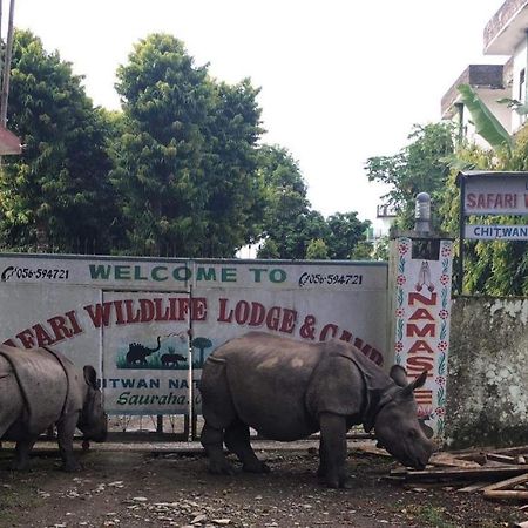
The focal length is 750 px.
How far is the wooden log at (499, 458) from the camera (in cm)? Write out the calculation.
Edge pixels: (486, 455), (516, 461)
Physical size ≈ 30.6 cm
Size in pixels = √((516 - 486)² + (461 - 455)²) = 31 px
Depth = focal length · physical size / size in pixels = 750 · 30.6 / 31 = 740.3 cm
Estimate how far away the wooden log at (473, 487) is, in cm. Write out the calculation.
Edge pixels: (461, 492), (489, 483)
Physical size ≈ 27.5 cm
Size in pixels = √((489 - 461)² + (492 - 483)²) = 29 px
Depth = focal length · physical size / size in pixels = 750 · 27.5 / 29 = 711.2 cm
